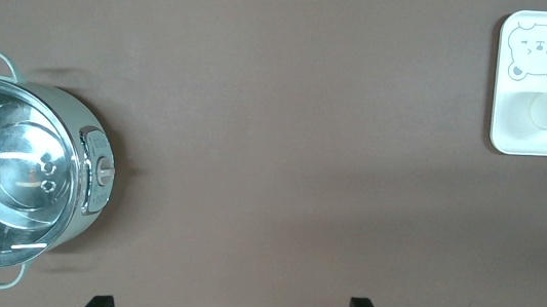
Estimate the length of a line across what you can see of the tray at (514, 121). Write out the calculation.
Real size ≈ 22.3 cm
Opposite edges: (535, 155), (540, 11)
Size in the image = √((540 - 535)² + (155 - 11)²) = 144 px
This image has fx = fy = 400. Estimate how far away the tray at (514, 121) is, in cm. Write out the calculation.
Depth = focal length · real size / size in the image = 400 · 22.3 / 144 = 61.9 cm
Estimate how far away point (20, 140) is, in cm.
53.9
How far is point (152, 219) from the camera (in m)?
0.64
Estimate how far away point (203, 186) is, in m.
0.64
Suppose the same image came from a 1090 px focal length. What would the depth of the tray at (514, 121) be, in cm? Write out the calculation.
Depth = focal length · real size / size in the image = 1090 · 22.3 / 144 = 168.8 cm
